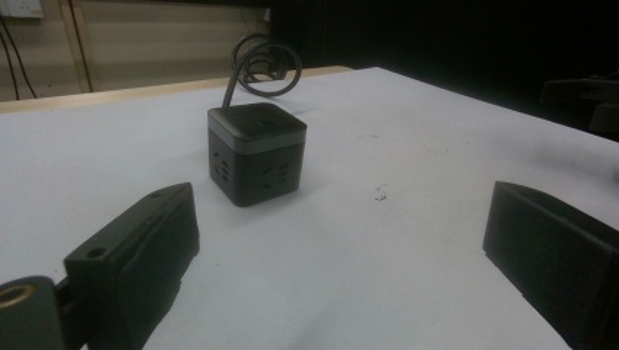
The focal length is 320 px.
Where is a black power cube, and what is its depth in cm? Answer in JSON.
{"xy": [256, 134], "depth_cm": 21.3}
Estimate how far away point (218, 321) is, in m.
0.157
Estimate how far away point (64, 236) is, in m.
0.189
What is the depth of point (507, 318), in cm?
18.2
